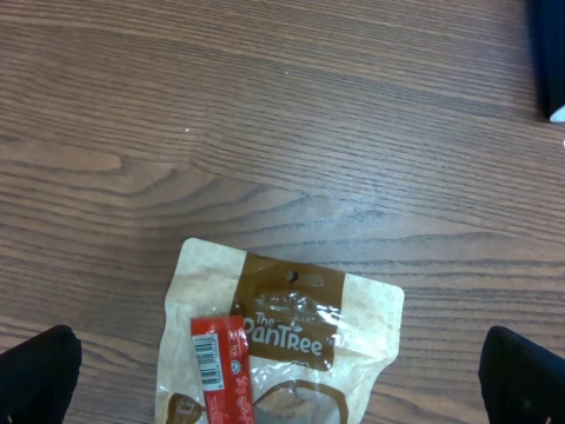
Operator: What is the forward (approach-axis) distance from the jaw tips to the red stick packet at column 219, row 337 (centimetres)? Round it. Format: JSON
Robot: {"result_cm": 10}
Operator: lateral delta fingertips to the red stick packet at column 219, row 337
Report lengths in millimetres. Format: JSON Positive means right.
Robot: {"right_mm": -32}
